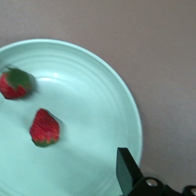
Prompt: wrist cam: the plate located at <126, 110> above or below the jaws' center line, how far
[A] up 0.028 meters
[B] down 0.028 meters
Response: [A]

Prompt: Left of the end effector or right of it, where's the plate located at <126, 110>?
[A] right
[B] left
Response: [A]

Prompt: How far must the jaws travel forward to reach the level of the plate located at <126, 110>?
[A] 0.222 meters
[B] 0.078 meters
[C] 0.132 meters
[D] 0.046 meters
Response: [D]

